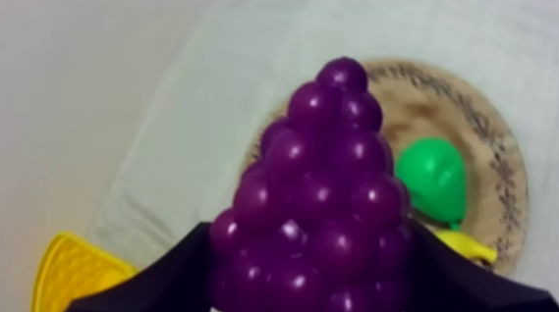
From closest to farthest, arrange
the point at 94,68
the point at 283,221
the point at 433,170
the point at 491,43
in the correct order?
1. the point at 283,221
2. the point at 433,170
3. the point at 491,43
4. the point at 94,68

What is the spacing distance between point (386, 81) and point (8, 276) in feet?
2.067

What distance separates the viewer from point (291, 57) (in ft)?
1.685

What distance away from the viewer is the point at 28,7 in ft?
1.308

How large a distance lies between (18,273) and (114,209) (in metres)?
0.206

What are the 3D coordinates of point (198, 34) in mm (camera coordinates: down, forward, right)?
(-206, 617, -139)

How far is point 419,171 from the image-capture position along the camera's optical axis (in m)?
0.324

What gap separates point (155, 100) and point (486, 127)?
1.631 feet

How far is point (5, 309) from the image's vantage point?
47.5cm

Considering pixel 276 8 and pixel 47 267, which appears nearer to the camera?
pixel 47 267

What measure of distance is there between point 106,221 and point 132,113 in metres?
0.181

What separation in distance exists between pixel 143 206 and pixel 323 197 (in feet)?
1.611

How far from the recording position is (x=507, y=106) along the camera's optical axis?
0.361 meters

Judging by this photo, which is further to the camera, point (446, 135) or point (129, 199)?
point (129, 199)

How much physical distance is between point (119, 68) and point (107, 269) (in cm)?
30.9

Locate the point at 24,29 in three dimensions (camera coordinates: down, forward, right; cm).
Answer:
(-16.8, 40.5, -34.5)

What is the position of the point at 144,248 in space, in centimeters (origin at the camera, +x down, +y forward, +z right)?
(13.3, 51.3, -19.5)

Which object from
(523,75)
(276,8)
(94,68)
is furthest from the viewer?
(276,8)

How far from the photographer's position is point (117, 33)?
52.1 cm

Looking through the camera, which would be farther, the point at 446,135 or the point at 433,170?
the point at 446,135

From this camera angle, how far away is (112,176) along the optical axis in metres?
0.592

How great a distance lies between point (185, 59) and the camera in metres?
0.611

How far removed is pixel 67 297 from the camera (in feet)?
1.562
